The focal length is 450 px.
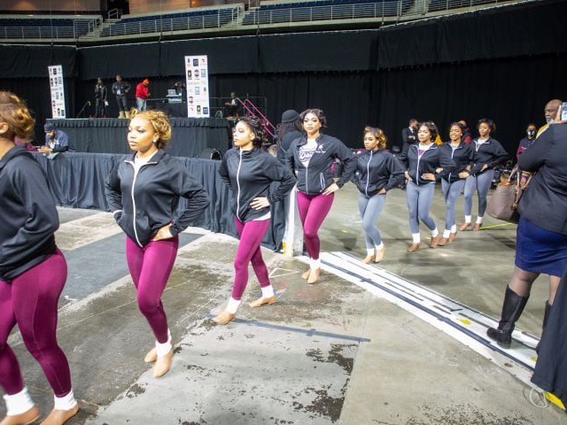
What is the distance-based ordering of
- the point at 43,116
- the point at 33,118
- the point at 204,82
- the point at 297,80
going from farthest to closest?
1. the point at 43,116
2. the point at 297,80
3. the point at 204,82
4. the point at 33,118

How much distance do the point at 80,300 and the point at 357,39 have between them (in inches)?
584

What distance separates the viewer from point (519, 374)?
9.97ft

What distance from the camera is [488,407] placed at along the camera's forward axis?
2.66 meters

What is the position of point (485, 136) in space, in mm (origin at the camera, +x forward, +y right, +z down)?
(7316, 3290, -1237)

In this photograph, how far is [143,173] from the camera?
8.93ft

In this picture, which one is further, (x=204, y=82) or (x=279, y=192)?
(x=204, y=82)

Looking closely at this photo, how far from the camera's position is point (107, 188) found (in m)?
3.03

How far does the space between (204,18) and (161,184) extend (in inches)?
795

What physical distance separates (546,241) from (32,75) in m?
23.1

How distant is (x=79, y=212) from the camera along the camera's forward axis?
860 cm

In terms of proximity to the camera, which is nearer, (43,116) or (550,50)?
(550,50)

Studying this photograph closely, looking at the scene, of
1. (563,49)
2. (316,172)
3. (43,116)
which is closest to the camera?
(316,172)

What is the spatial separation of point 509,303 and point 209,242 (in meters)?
4.19

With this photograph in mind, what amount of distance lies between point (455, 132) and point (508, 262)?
2123 mm

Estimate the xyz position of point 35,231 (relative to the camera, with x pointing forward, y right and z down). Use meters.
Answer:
(2.07, -1.15, 0.09)

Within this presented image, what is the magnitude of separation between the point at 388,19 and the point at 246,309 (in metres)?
15.4

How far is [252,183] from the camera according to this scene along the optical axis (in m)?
3.70

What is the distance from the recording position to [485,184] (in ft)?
24.4

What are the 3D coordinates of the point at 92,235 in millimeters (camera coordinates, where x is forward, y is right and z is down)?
(6762, -2902, 343)

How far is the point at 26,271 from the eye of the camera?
2117 millimetres

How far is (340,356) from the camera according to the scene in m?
3.23

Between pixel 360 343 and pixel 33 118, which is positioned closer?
pixel 33 118
